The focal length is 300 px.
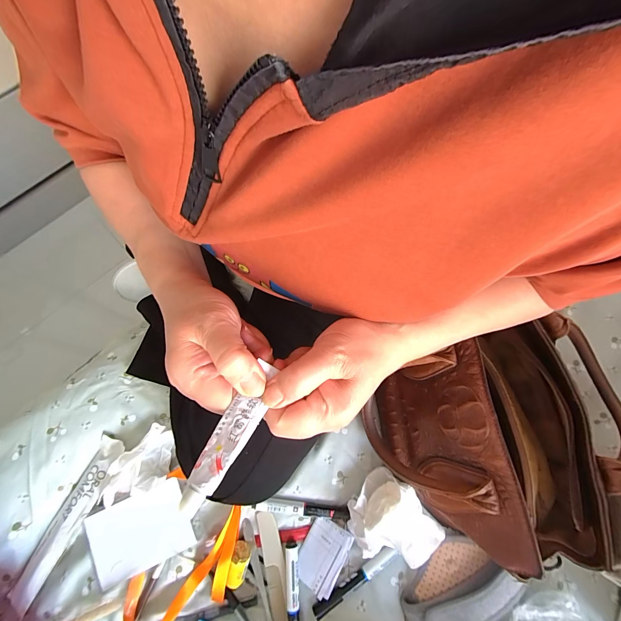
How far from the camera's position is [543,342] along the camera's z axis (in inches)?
13.55

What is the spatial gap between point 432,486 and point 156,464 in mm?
365

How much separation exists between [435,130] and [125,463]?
1.590 ft

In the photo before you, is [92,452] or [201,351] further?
[92,452]

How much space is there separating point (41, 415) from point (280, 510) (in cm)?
35.7

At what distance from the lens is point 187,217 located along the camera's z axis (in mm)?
219

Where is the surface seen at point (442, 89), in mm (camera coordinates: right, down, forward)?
(51, -85, 117)

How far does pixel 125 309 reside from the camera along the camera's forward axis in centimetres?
122.2

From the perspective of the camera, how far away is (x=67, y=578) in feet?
1.26

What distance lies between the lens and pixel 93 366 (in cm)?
46.1

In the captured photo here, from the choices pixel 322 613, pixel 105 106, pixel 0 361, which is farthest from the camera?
pixel 0 361

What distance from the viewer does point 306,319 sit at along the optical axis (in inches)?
15.13

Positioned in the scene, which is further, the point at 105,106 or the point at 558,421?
the point at 558,421

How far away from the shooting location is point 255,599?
15.69 inches

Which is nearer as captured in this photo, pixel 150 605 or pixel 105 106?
pixel 105 106

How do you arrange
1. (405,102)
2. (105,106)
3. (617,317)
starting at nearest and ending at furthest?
(405,102) → (105,106) → (617,317)

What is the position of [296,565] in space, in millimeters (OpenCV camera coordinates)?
(-19, 334, 397)

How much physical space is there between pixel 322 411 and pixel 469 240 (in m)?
0.13

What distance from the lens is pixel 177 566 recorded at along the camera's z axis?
39.6 centimetres

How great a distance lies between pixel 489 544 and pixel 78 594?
0.50 m

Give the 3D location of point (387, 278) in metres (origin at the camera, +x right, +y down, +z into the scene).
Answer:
(0.049, -0.020, 0.193)

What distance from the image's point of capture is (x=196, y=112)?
0.515ft

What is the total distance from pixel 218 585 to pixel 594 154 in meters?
0.53
